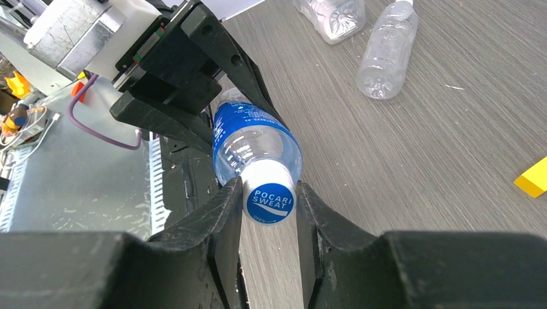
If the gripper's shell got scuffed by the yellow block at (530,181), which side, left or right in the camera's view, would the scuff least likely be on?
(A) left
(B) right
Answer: (A)
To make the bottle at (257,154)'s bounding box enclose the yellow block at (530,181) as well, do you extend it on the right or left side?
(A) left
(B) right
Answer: (B)
